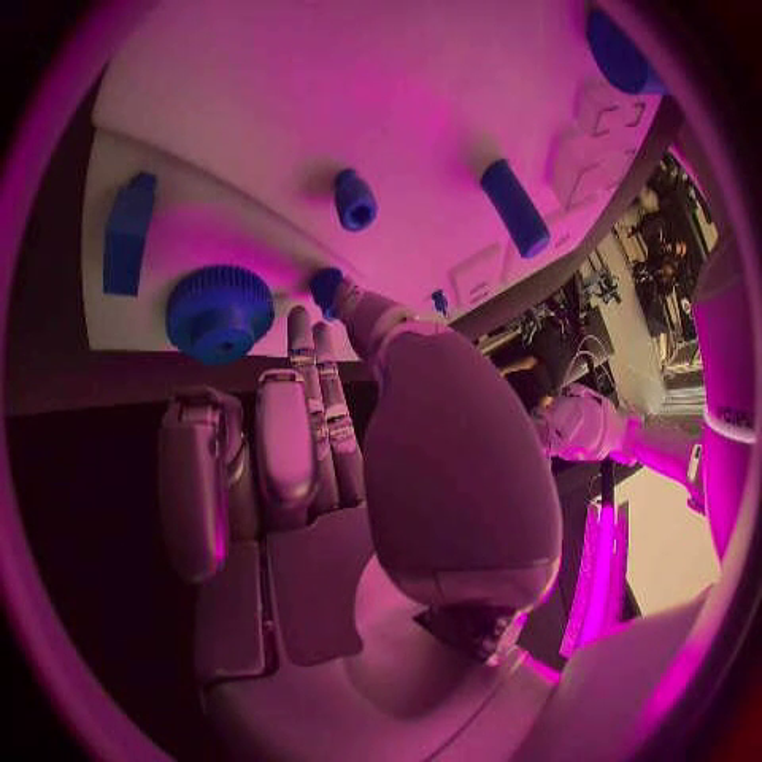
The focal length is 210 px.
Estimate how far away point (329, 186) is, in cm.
6.3
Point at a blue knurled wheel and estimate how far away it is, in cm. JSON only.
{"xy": [219, 311], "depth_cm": 8.6}
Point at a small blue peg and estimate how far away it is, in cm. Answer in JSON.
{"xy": [356, 197], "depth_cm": 5.7}
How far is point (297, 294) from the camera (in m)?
0.127
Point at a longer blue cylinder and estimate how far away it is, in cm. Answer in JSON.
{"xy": [515, 208], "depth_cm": 6.9}
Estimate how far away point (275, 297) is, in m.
0.120
